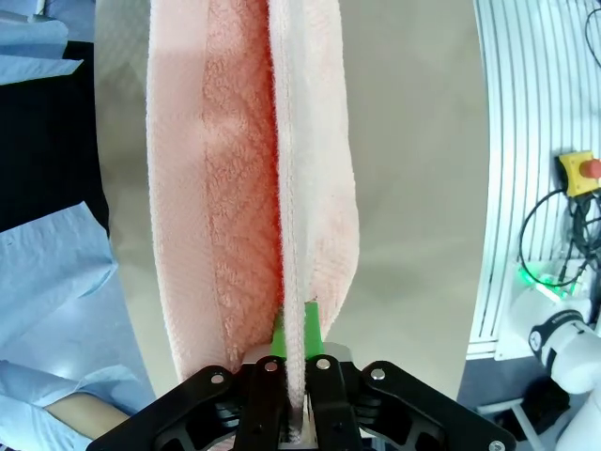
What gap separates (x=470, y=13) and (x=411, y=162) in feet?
0.795

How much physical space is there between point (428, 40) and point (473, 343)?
62.4 centimetres

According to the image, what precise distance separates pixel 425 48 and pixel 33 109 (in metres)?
0.546

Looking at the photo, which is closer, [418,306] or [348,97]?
[348,97]

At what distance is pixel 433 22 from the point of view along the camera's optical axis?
382 millimetres

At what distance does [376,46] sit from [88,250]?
1.642ft

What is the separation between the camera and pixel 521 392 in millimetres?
1628

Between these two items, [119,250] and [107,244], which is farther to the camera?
[119,250]

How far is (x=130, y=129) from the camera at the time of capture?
0.470 metres

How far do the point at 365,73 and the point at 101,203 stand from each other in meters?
0.454

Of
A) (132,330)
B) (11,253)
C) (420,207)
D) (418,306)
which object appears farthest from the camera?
(132,330)

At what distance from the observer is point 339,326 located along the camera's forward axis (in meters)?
0.517

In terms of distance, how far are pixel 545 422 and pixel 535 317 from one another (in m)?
1.752

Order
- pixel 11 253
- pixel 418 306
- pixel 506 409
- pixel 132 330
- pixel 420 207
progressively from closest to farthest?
1. pixel 11 253
2. pixel 420 207
3. pixel 418 306
4. pixel 132 330
5. pixel 506 409

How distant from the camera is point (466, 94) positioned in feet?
1.326

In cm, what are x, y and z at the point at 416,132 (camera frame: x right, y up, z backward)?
(15.8, 13.2, -42.9)

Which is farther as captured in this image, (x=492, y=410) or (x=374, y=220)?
(x=492, y=410)

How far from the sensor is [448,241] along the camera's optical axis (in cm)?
46.3

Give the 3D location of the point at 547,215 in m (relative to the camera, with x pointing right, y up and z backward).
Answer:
(0.516, 0.032, -0.575)

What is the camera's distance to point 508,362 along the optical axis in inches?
62.55

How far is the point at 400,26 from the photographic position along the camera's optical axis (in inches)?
15.38

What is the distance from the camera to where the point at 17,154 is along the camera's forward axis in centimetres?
33.1

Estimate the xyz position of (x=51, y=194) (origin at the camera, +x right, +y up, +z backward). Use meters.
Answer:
(-0.354, 0.051, -0.393)
